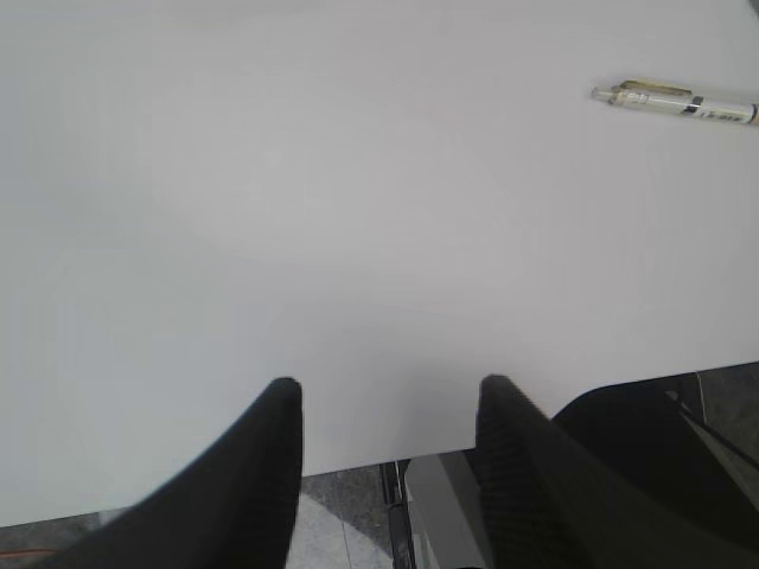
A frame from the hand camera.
What's the left-right separation from the fingertips to the pen near column 642, row 95, in centimetres? No need to be exact. Just the number. Positive means right.
+15
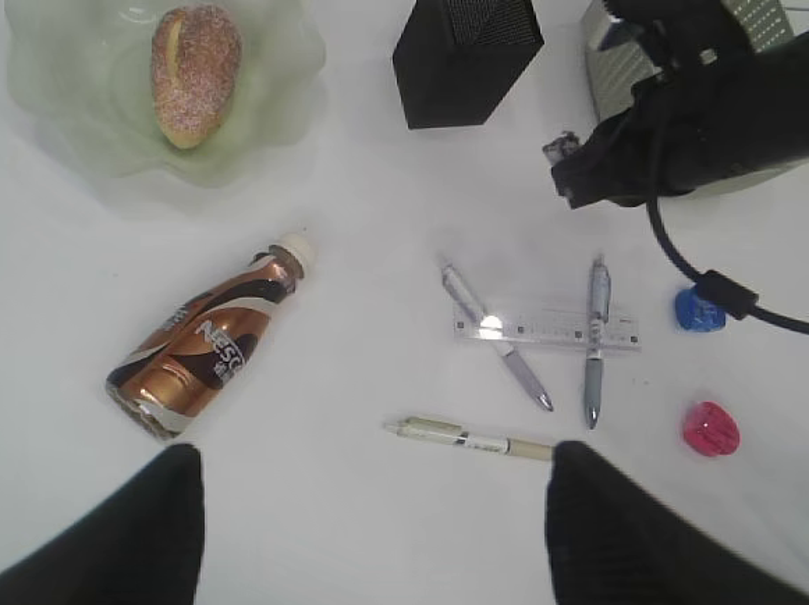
What's the left-right separation from the fingertips to the bread near column 198, row 42, in centimetres? No need to be exact. Just the number. Count right as positive.
-12
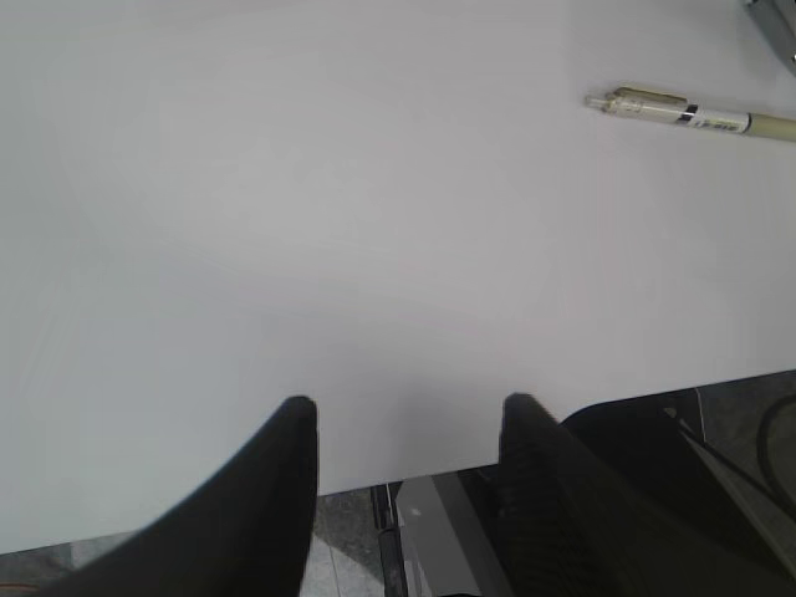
What's the left-right separation from the fingertips to the pen near column 628, row 102, in centimetres? No need to be exact. Just the number. Positive means right.
+12
